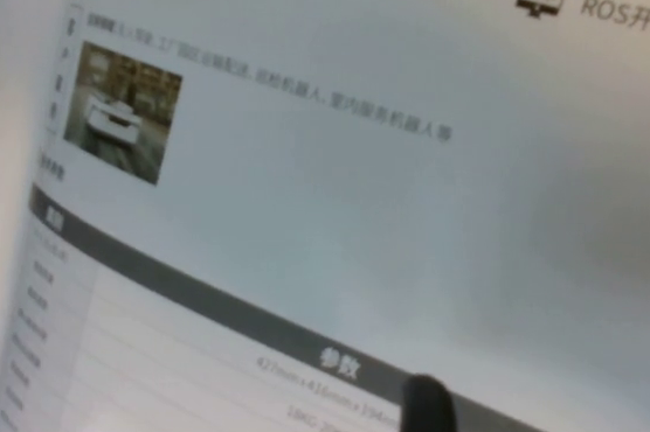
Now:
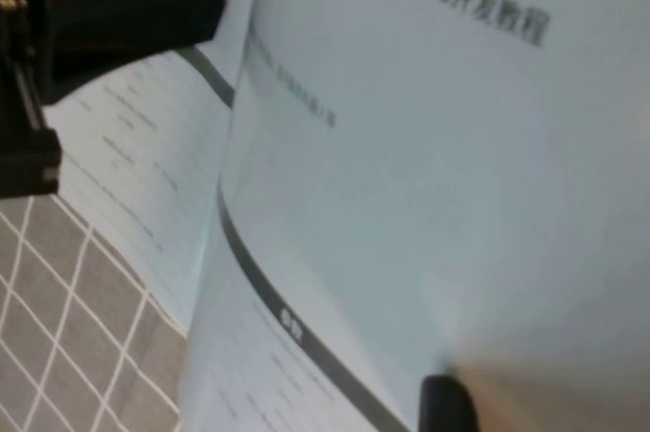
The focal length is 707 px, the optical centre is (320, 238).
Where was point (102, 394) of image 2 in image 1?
out of view
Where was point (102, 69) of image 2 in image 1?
out of view
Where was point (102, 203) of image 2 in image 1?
out of view
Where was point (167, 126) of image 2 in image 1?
out of view
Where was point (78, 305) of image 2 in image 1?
out of view
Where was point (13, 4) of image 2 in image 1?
out of view
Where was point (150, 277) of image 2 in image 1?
out of view
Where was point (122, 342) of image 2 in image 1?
out of view
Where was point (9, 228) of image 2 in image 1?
out of view
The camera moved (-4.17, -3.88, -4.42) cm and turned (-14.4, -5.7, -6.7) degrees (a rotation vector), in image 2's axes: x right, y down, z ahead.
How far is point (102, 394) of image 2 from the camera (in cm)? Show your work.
In image 1: out of view, so can't triangulate
Depth by eye ~ 37.9 cm
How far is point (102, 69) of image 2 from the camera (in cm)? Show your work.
In image 1: out of view, so can't triangulate
Depth by eye ~ 24.8 cm
